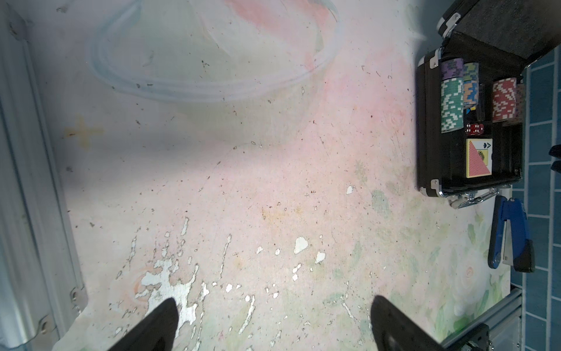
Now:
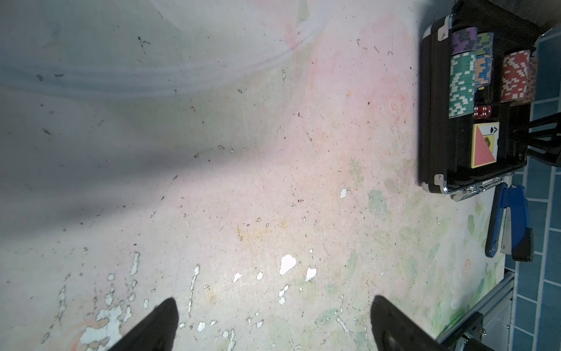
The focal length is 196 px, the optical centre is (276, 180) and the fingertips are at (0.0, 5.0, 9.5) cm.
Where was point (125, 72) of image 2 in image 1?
[191, 84]
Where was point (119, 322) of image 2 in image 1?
[169, 272]
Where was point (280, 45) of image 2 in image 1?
[301, 68]
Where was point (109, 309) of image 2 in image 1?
[163, 260]
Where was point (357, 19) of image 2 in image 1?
[361, 50]
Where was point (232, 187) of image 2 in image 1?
[259, 175]
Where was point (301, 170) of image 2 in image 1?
[314, 166]
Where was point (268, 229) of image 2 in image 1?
[286, 212]
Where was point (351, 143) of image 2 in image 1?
[357, 148]
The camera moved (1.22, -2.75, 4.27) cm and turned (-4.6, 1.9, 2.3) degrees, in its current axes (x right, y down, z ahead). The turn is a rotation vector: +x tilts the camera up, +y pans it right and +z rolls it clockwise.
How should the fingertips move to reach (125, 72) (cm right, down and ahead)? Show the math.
In image 1: (191, 84)
Lens distortion: small
Corrected for the turn = (191, 84) rotated by (4.6, -1.9, -2.3) degrees = (175, 66)
Parallax in x = 175 - 125 = 50 px
Pixels from centre = 175 - 276 = -101 px
Depth = (focal length * move right - pixels from centre * move ahead) / parallax = (196 * 1.22 - (-101) * 4.27) / 50 = (239.12 - (-431.27)) / 50 = 670.39 / 50 = 13.4 cm
Right of the camera ~ -10.3 cm
Down from the camera ~ -6.9 cm
Offset = (right, down, depth) - fingertips = (-10.3, -6.9, 13.4) - (0.0, 5.0, 9.5) = (-10.3, -11.9, 3.9) cm
If I closed now, would that point be between the fingertips? no
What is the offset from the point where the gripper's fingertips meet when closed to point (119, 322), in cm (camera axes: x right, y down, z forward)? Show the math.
In image 1: (169, 272)
Lens distortion: small
Corrected for the turn = (169, 272) rotated by (4.6, -1.9, -2.3) degrees = (168, 259)
Parallax in y = 259 - 322 = -63 px
Pixels from centre = 259 - 180 = 79 px
Depth = (focal length * move down - pixels from centre * move ahead) / parallax = (196 * (-2.75) - 79 * 4.27) / (-63) = (-539 - 337.33) / (-63) = -876.33 / (-63) = 13.9 cm
Right of the camera ~ -11.2 cm
Down from the camera ~ 9.4 cm
Offset = (right, down, depth) - fingertips = (-11.2, 9.4, 13.9) - (0.0, 5.0, 9.5) = (-11.2, 4.4, 4.4) cm
If I closed now, would that point be between the fingertips? no
